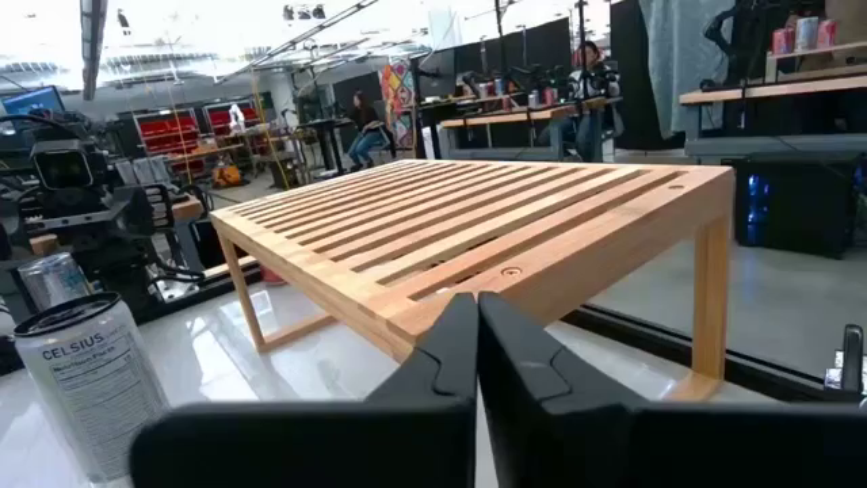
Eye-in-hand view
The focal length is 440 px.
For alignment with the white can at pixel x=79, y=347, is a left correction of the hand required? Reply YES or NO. YES
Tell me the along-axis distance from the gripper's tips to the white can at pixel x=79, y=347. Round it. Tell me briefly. 0.13 m more.
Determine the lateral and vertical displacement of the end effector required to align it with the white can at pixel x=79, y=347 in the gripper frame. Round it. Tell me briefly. You'd move 0.22 m to the left and 0.09 m down.
